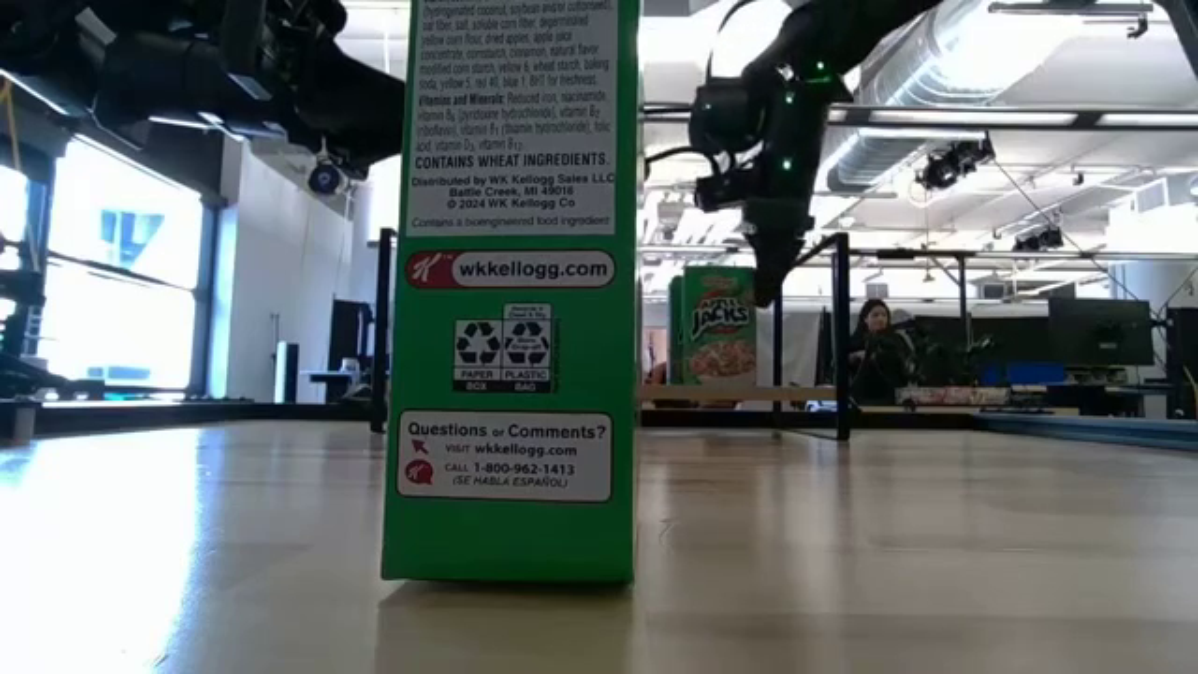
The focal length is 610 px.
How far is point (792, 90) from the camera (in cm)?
56.6
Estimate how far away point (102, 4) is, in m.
0.383
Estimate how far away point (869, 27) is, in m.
0.544
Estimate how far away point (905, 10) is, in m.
0.538
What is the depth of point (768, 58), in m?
0.567
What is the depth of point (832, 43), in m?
0.547
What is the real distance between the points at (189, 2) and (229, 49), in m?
0.124
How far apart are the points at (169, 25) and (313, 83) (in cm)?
13.9
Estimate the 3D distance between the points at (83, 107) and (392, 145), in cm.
20.6
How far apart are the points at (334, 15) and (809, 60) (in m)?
0.401
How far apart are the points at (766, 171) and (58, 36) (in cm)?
53.7
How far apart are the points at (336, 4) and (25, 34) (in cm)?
17.9
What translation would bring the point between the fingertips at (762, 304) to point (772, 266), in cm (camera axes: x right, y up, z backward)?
0.4, 3.6, 2.1
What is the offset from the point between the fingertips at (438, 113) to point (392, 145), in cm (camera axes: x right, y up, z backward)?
-3.9, -1.5, -2.2
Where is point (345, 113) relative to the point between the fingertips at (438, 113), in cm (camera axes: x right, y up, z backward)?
-4.7, -1.5, 4.0
